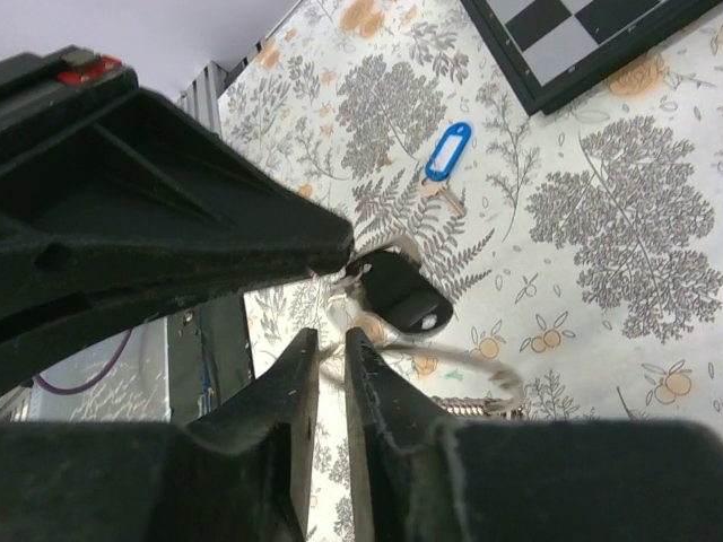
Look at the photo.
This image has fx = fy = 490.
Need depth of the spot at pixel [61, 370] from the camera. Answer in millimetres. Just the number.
691
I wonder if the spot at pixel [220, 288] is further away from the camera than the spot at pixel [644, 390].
No.
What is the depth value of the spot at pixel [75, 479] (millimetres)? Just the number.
30
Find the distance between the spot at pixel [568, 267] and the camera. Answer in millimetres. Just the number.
281
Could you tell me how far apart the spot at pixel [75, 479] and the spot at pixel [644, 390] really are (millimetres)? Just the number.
261
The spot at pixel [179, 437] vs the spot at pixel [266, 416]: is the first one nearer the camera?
Yes.
